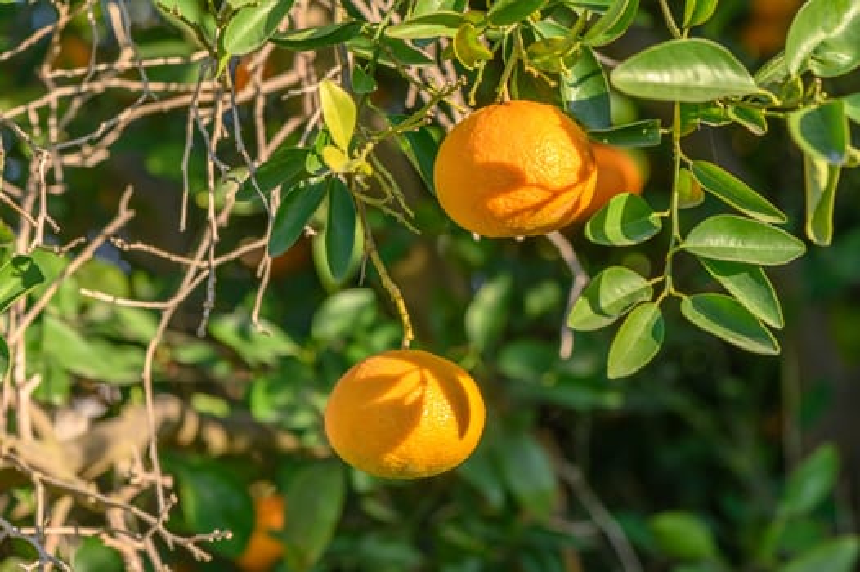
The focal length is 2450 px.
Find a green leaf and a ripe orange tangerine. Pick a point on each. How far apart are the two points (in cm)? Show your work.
Green leaf: at (684, 72), depth ~ 92.2 cm
Ripe orange tangerine: at (515, 170), depth ~ 98.8 cm
Offset across the image ~ 7.0 cm
Depth offset = 98.8 - 92.2 = 6.6 cm
Straight-line distance = sqrt(offset across the image**2 + depth offset**2) = sqrt(7.0**2 + 6.6**2) = 9.6 cm
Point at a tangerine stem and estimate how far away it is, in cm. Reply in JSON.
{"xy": [386, 280], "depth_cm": 109.1}
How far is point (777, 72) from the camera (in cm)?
99.5
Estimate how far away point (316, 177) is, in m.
1.08
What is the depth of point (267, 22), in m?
1.01
